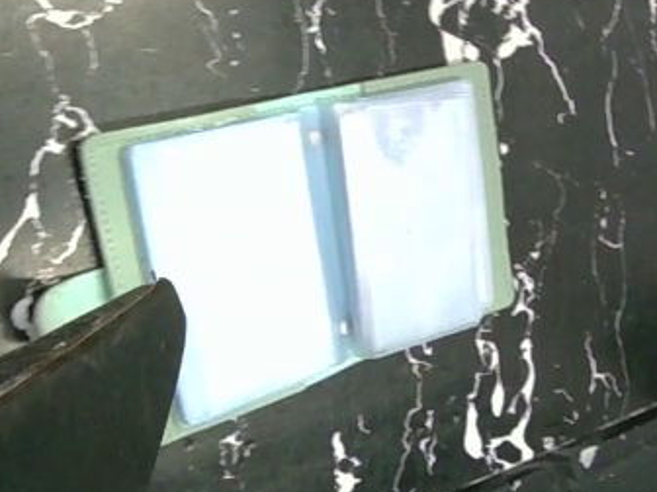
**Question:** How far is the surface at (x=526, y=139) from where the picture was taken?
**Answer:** Maybe 35.4 cm.

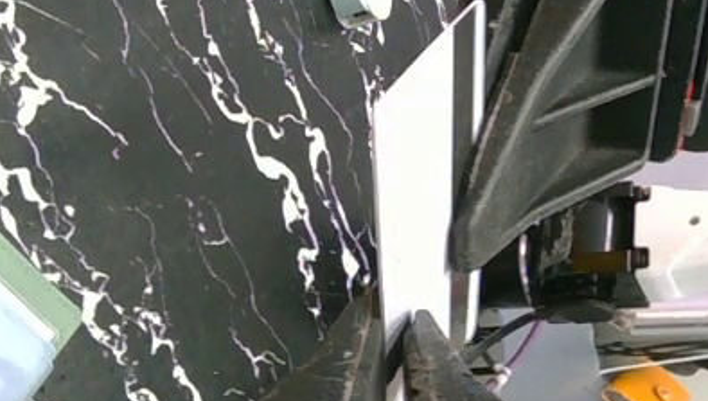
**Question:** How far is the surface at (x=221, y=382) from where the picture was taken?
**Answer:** Maybe 38.2 cm.

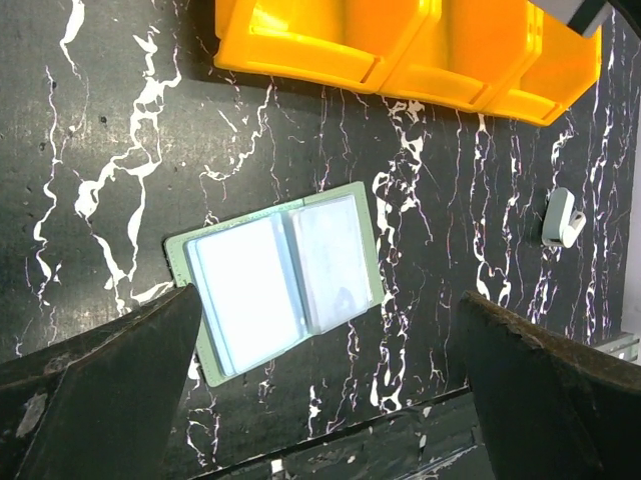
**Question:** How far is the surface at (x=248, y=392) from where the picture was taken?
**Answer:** Maybe 30.7 cm.

